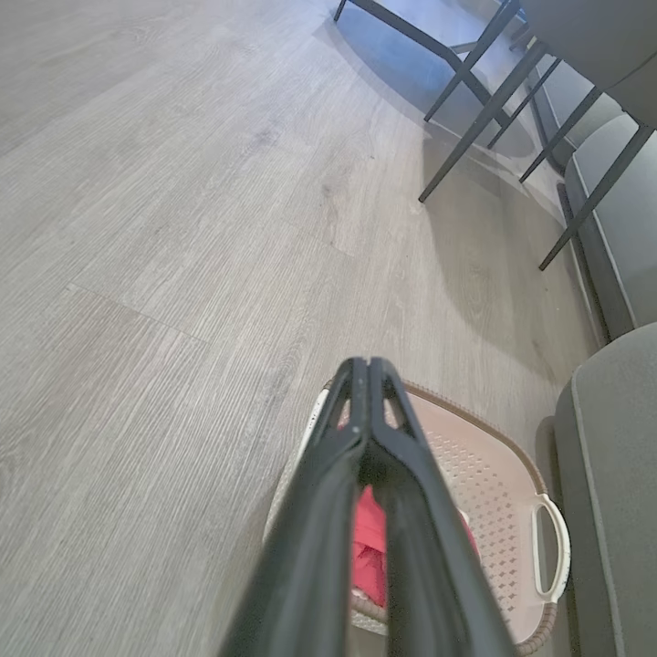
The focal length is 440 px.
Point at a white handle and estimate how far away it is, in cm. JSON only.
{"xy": [540, 503], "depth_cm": 50.3}
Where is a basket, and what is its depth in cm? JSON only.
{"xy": [492, 475], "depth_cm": 55.5}
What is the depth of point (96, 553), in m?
0.404
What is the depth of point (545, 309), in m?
1.074
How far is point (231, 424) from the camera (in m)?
0.541
